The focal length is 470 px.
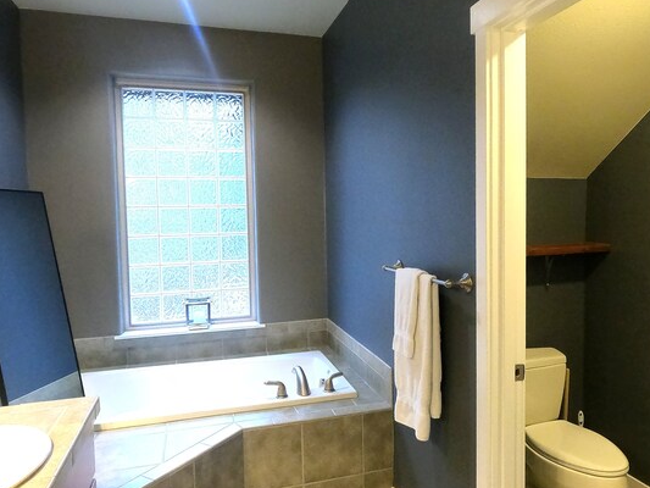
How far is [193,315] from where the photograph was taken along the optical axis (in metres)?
3.31

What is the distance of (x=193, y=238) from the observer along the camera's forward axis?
332cm

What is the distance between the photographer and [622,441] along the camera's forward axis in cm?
243

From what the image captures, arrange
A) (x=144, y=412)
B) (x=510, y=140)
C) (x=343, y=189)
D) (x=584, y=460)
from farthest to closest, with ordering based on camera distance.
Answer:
(x=343, y=189) → (x=144, y=412) → (x=584, y=460) → (x=510, y=140)

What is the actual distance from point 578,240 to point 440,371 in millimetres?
1366

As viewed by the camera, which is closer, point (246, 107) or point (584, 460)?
point (584, 460)

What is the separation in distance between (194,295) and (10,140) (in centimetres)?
140

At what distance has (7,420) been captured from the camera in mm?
1300

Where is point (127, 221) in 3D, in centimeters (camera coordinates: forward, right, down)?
(319, -130, -15)

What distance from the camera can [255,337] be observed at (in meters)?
3.33

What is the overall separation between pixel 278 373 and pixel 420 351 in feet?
5.07

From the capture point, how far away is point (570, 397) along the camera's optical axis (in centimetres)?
263

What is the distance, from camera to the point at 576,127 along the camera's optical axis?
2.19 meters

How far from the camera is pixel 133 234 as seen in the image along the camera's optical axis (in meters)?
3.21

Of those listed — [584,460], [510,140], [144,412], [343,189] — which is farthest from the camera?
[343,189]

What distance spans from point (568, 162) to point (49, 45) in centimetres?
308

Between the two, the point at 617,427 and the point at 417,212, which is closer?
the point at 417,212

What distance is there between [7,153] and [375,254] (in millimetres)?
2059

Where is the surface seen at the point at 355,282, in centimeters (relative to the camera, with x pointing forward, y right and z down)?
(284, 19, 23)

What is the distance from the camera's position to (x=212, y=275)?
337cm

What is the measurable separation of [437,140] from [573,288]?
141cm

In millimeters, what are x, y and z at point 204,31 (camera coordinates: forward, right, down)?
(3122, -784, -1389)

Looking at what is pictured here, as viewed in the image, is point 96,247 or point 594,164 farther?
point 96,247
